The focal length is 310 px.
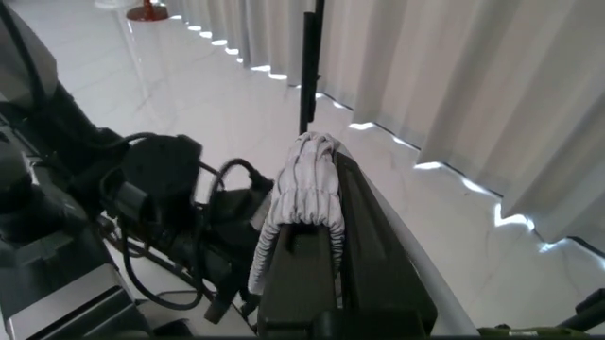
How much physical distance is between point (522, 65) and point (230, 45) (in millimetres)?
1858

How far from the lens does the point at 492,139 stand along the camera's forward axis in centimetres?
118.9

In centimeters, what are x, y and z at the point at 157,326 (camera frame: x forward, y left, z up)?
(63.7, 30.1, -32.9)

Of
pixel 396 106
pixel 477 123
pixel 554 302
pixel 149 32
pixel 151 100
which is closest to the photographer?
pixel 554 302

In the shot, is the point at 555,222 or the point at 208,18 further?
the point at 208,18

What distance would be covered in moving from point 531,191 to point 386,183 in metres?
0.529

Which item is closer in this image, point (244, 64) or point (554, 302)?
point (554, 302)

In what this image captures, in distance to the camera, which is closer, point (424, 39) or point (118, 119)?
point (424, 39)

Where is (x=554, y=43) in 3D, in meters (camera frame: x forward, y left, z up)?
(0.911, -0.771, 0.384)

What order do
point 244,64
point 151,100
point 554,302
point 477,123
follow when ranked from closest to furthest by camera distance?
1. point 554,302
2. point 477,123
3. point 151,100
4. point 244,64

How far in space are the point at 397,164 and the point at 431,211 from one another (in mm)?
286

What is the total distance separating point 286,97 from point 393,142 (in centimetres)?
69.0

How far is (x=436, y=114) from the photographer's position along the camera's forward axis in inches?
49.56

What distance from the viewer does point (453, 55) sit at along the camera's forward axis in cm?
116.5

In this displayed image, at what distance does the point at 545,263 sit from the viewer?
42.66 inches

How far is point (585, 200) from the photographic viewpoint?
974 millimetres

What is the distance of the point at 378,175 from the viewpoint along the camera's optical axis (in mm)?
1390

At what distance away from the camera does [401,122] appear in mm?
1488

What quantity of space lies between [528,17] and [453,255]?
82.2 centimetres

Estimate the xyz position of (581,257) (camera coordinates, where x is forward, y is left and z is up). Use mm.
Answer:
(1096, -1028, -318)

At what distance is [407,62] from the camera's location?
1.325m

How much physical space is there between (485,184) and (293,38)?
123.2 centimetres

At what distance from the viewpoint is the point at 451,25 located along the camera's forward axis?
3.674 ft
